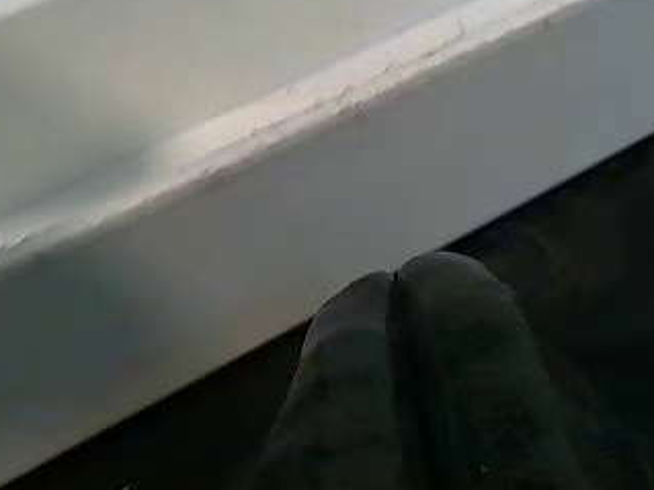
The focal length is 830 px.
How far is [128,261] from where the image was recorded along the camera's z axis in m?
0.097

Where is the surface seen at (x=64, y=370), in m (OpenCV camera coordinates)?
(-0.032, 0.015, 0.102)

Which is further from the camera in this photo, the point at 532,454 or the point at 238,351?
the point at 238,351

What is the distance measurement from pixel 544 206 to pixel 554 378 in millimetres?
67

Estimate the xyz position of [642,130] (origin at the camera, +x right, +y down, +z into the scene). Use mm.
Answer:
(51, -19, 133)

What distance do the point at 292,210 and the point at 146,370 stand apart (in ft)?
0.098

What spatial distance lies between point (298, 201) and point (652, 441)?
53mm

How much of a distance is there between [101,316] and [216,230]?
1.7cm

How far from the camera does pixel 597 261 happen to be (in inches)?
5.03

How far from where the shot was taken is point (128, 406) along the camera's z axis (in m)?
0.115

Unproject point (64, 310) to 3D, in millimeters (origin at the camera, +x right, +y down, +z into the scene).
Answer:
(-30, 7, 96)

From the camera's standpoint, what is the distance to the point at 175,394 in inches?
4.84

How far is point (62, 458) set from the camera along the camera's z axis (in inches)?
4.71

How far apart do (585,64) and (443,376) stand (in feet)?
0.218

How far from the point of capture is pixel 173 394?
0.122 m

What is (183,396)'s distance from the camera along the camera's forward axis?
124 mm

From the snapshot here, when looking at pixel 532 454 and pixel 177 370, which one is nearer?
pixel 532 454

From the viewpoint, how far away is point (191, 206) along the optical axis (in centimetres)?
9.6

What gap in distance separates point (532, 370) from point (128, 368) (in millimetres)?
59

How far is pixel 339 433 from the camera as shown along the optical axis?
0.063m

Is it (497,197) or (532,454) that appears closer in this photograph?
(532,454)
